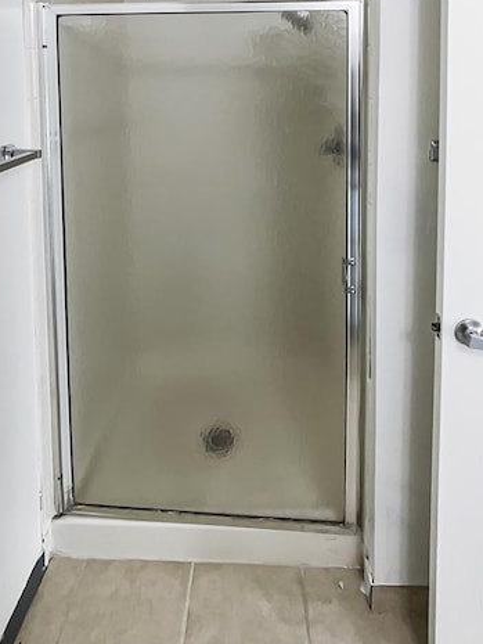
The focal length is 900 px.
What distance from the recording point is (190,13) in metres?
2.33

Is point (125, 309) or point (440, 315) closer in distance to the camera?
point (440, 315)

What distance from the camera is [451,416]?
6.41 ft

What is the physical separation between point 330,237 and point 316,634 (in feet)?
3.37

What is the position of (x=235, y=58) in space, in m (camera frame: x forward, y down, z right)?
(2.36, -0.69, -0.01)

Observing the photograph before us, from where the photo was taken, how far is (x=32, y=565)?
240 centimetres

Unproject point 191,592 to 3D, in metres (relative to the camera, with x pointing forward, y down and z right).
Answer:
(2.41, 0.73, -0.14)

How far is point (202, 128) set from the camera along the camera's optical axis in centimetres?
241

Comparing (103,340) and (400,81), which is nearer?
(400,81)

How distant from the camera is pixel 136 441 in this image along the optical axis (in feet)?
8.61

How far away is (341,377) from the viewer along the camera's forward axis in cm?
250

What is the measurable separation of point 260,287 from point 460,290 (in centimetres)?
70

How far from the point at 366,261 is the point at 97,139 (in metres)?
0.80

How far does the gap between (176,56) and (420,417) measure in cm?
114

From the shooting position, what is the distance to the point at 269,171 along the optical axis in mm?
2409

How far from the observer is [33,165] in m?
2.39

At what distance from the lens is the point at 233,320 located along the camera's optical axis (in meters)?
2.51

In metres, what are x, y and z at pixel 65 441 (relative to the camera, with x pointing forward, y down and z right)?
(2.60, 0.35, -0.51)

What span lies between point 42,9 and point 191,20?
0.39 metres

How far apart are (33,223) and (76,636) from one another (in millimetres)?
1074

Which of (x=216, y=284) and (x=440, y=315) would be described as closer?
(x=440, y=315)
